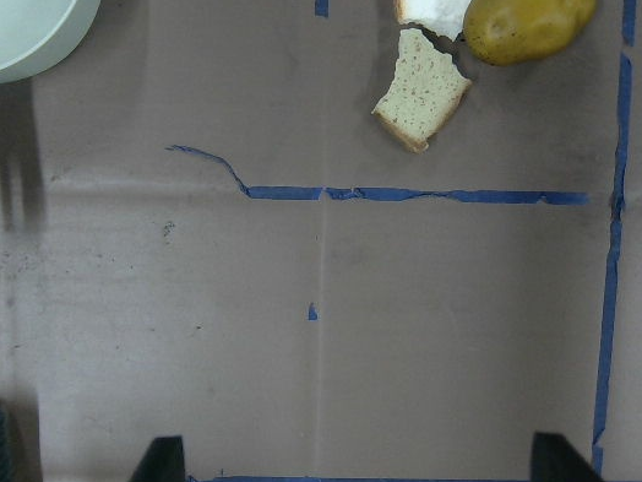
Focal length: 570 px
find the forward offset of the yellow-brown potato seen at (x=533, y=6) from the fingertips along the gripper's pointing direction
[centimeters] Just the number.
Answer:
24.7
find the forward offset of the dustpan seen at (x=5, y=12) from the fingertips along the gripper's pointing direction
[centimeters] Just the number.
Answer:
29.3
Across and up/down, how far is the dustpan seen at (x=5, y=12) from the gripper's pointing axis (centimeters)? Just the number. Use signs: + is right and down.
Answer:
-24.7, -20.1
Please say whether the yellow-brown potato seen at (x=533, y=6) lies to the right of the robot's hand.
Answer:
Yes.
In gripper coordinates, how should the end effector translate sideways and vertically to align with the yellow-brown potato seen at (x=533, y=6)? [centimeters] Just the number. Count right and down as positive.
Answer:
13.6, -19.1
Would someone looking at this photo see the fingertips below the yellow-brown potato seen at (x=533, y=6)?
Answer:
Yes.
